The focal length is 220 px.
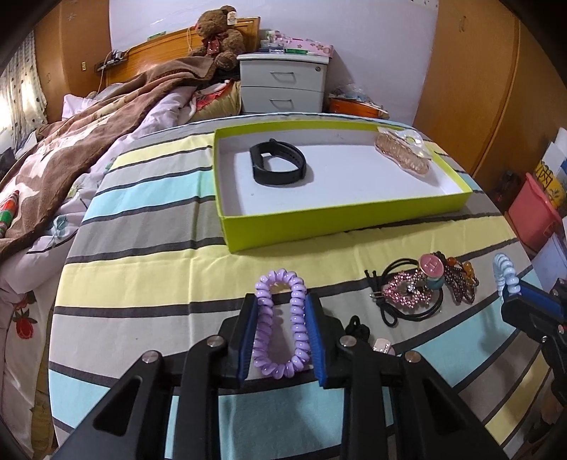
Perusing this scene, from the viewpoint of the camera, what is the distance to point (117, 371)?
9.4 centimetres

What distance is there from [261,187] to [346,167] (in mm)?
102

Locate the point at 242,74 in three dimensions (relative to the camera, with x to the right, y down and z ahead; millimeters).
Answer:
(-171, -769, 759)

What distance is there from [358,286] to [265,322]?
0.224 feet

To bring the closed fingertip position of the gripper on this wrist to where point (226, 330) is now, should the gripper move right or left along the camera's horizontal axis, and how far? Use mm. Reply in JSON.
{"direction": "left", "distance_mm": 23}

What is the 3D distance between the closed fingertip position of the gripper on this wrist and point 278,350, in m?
0.031

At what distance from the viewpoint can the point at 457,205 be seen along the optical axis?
0.189 meters

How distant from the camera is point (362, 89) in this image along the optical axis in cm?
99.8

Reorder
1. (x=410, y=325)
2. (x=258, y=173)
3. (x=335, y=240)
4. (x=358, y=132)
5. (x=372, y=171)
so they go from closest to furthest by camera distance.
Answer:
(x=410, y=325) → (x=335, y=240) → (x=258, y=173) → (x=372, y=171) → (x=358, y=132)

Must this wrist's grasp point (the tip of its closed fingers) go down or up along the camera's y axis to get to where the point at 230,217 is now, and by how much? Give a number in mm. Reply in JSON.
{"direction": "up", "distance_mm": 50}

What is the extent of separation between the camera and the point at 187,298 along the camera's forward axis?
13.2 cm

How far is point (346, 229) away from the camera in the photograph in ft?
0.546

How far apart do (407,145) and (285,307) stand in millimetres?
236

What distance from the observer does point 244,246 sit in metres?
0.151

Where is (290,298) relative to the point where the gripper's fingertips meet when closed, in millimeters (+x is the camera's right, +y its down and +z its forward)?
(7, 0, 6)

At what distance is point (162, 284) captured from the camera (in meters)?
0.136

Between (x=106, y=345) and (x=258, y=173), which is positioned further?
(x=258, y=173)

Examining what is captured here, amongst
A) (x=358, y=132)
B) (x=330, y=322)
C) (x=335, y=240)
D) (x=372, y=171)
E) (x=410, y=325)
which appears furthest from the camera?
(x=358, y=132)

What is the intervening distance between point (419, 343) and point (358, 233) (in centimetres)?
10.0

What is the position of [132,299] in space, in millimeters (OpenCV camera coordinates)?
(-106, 40, 126)

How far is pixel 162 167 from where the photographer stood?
0.734 feet

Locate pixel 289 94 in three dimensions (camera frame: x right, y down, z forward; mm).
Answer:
(41, -674, 819)

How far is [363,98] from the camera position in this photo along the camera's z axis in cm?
103.2

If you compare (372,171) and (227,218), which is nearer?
(227,218)

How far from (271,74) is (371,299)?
1.001 m

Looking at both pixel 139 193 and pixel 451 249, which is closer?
pixel 451 249

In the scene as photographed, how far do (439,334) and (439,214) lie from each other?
13.9 cm
